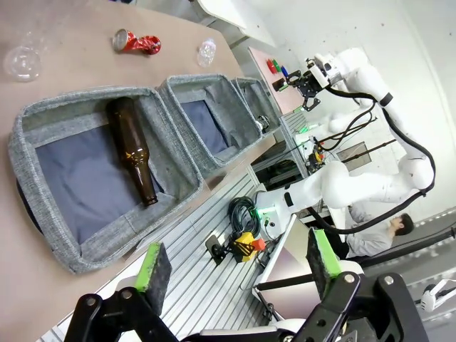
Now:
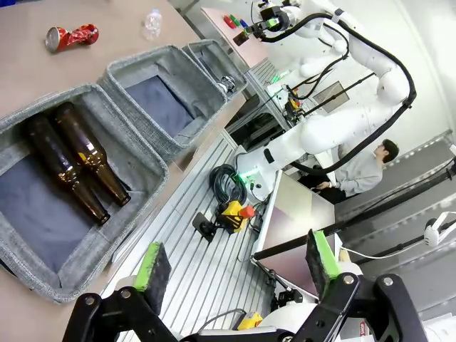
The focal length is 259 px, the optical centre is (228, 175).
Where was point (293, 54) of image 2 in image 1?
[326, 108]
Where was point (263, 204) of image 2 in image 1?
[273, 243]
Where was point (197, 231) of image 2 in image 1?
[208, 251]
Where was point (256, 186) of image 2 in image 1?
[270, 224]
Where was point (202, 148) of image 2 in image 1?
[231, 175]
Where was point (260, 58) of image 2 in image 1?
[294, 106]
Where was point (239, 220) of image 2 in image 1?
[250, 249]
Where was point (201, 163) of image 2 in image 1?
[225, 190]
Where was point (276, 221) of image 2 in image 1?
[282, 261]
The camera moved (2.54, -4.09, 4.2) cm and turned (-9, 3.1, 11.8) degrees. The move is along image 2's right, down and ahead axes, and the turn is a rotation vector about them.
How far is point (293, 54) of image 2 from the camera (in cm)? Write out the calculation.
Same point in image 1: (326, 108)
Lens distortion: too large to triangulate
Depth by eye ≈ 317.6 cm
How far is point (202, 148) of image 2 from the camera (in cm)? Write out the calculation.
Same point in image 1: (231, 175)
Lens distortion: small
Corrected for the turn = (231, 175) rotated by (9, -3.1, -11.8) degrees = (213, 135)
Shift in y = 135 - 148 = -13 px
Pixels from centre = 135 - 175 = -40 px
Depth = (focal length * move down - pixels from centre * move ahead) / shift = (259 * (-4.09) - (-40) * 4.2) / (-13) = (-1059.31 - (-168)) / (-13) = -891.31 / (-13) = 68.6 cm
